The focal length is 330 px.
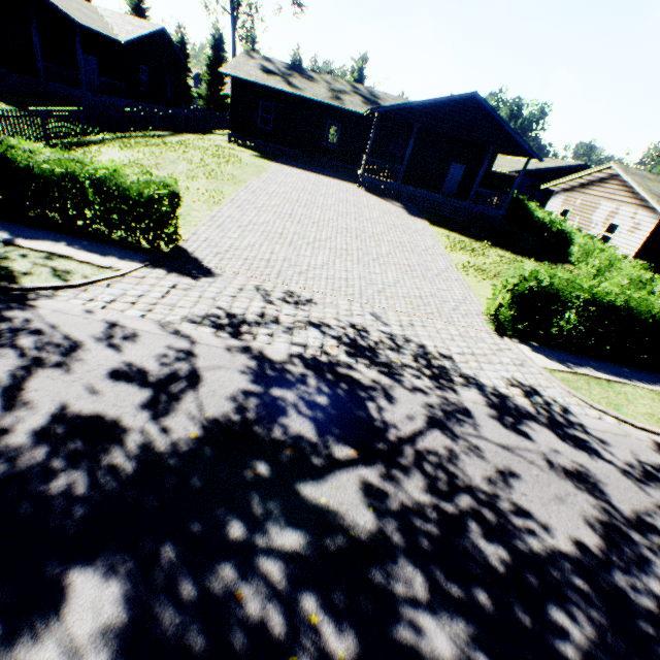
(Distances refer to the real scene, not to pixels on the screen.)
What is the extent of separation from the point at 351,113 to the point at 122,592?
91.9ft

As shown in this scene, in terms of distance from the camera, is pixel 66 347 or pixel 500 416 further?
pixel 500 416

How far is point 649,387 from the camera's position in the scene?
9.12 m

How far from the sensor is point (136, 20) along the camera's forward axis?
26516 millimetres

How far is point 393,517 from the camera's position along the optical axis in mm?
4113

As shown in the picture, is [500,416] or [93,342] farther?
[500,416]

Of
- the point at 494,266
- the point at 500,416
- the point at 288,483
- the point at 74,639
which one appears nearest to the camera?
the point at 74,639

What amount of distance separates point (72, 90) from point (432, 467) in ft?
96.9

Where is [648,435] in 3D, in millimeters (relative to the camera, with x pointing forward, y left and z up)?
(7137, -6880, -2286)

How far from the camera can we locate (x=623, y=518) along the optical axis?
4996mm

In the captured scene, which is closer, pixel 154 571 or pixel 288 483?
pixel 154 571

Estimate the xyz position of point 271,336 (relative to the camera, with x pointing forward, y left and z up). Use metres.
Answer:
(6.81, 1.20, -0.14)

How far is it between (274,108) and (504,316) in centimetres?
2302

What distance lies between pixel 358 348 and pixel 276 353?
1842 millimetres

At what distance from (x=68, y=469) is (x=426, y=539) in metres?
4.18

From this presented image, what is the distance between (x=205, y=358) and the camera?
577 centimetres

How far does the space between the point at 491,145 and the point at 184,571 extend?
2498 cm

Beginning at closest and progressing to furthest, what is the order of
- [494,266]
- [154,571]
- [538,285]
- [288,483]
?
[154,571] → [288,483] → [538,285] → [494,266]

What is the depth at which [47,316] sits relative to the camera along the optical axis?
225 inches

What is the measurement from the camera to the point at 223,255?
32.2ft

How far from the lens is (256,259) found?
33.1ft

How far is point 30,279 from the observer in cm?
636

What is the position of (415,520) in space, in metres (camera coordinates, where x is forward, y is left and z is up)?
(4.15, -1.07, -2.39)
